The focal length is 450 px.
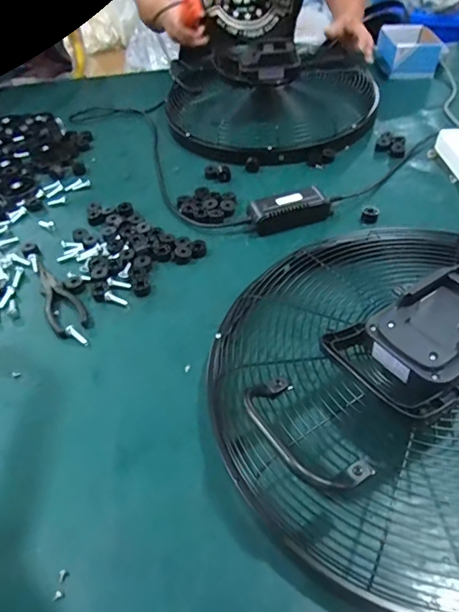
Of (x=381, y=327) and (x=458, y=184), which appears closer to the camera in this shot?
(x=381, y=327)

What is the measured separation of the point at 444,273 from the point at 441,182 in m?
0.417

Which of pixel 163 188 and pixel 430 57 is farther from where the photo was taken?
pixel 430 57

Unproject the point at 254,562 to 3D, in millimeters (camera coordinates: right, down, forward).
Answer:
(21, 218, 384)

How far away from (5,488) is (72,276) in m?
0.304

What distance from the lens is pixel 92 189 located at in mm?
833

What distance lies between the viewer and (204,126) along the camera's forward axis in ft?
3.341

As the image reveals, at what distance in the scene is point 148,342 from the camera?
56.7 centimetres

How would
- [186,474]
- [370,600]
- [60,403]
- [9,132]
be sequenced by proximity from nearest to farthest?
[370,600], [186,474], [60,403], [9,132]

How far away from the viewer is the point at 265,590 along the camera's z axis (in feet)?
1.211

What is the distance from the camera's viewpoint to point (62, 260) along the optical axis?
0.687 meters

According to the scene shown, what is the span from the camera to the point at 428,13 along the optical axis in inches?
84.12

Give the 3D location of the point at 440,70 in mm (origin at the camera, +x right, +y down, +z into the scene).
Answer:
(517, -577, 1111)

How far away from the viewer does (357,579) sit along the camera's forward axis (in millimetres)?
367

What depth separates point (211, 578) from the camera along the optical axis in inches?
14.93

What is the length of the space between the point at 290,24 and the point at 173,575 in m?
1.472

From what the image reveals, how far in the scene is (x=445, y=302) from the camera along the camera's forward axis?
0.424 meters

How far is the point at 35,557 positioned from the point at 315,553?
0.245 m

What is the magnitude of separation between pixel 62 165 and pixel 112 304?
0.426 meters

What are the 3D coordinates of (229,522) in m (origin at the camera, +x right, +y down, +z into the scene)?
(0.000, 0.196, 0.411)

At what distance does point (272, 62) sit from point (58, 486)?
87.2cm

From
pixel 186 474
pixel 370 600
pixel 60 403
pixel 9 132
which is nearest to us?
pixel 370 600

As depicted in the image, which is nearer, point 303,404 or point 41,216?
point 303,404
